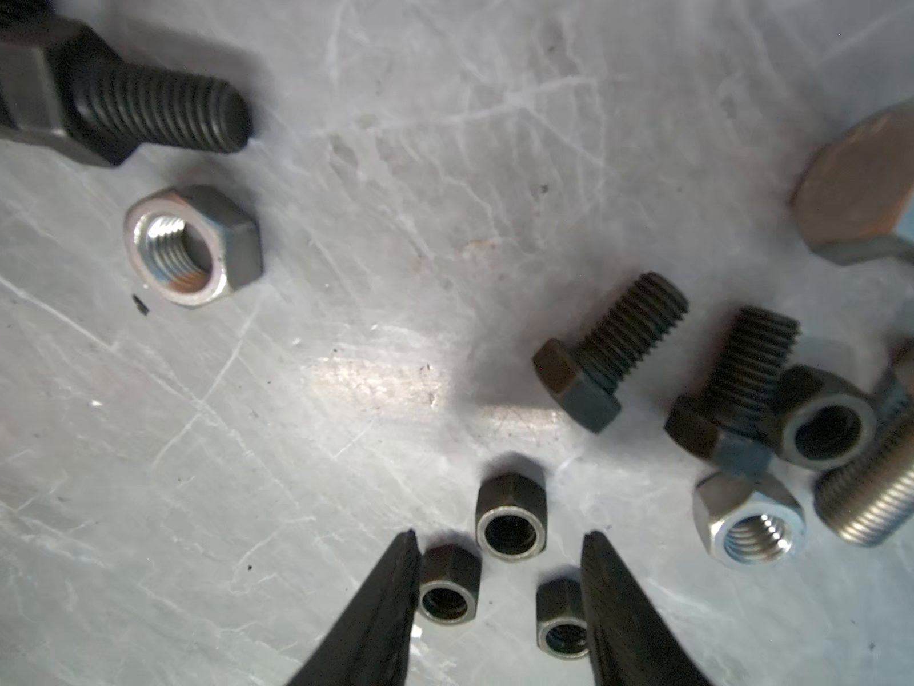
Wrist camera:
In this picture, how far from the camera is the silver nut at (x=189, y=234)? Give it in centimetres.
Around 9.2 cm.
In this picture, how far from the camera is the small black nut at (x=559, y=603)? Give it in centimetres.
Around 12.3 cm.
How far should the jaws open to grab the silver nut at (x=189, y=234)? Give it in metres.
Around 0.028 m.
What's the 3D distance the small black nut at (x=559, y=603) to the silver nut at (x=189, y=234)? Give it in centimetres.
Around 14.3 cm.
